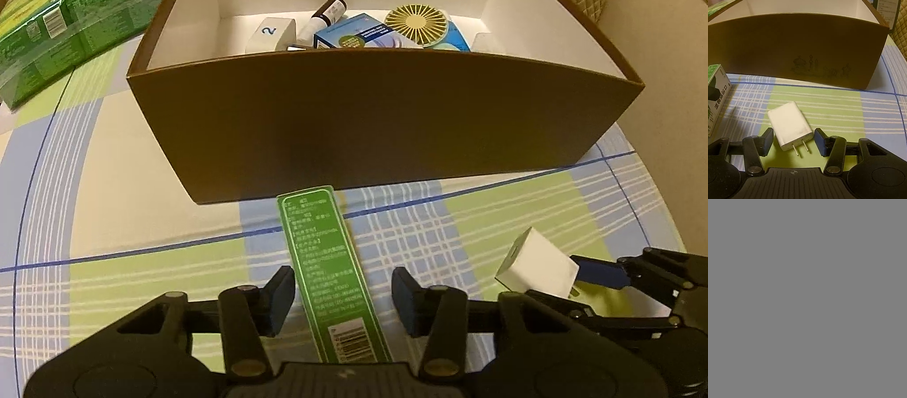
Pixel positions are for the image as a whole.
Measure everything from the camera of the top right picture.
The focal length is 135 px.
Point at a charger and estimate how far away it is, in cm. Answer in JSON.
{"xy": [792, 125], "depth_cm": 15.0}
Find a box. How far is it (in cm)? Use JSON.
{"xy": [787, 49], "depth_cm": 18.1}
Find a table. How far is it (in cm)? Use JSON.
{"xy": [830, 100], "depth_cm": 20.2}
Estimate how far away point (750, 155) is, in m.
0.070
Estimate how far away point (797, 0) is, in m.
0.308
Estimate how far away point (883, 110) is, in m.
0.179
